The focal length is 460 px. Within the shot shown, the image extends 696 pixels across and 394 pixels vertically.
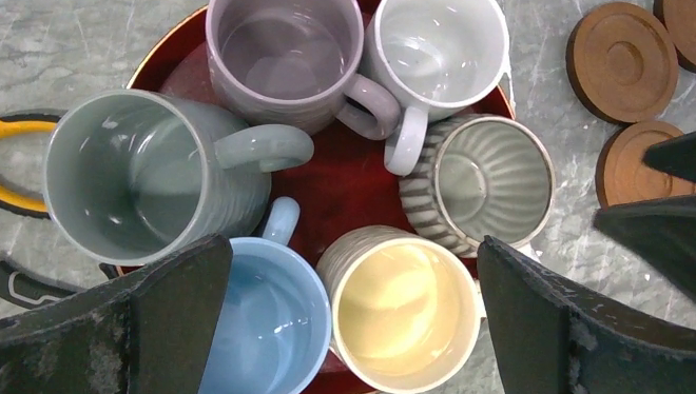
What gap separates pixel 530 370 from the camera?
9.8 centimetres

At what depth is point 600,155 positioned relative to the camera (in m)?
0.39

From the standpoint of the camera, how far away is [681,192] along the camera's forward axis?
0.39m

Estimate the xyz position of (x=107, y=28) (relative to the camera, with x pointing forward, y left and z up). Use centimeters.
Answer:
(32.9, 17.2, 12.0)

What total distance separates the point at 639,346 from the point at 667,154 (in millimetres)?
244

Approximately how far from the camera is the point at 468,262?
31.8 centimetres

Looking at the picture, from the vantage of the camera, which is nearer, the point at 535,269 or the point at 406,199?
the point at 535,269

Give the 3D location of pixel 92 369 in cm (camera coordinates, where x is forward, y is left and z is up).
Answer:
(7.9, 4.3, -2.9)

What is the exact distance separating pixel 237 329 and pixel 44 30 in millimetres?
248

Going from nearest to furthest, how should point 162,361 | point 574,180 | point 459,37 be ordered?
point 162,361 → point 459,37 → point 574,180

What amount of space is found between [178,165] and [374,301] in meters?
0.17

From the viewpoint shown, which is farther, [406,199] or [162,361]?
[406,199]

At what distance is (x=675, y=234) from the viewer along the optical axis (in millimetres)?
200

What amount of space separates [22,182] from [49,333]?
0.983 feet

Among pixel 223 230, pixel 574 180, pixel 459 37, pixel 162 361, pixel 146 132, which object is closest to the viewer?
pixel 162 361

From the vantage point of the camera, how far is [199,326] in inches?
4.96

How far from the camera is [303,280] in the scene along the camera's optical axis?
0.27 metres

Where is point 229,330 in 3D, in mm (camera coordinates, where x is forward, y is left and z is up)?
(315, 80, -91)

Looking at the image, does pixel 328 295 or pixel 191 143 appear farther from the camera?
pixel 191 143

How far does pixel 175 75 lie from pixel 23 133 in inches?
4.19

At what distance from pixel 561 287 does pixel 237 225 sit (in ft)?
0.65

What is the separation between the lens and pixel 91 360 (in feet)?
0.26

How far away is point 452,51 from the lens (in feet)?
1.08
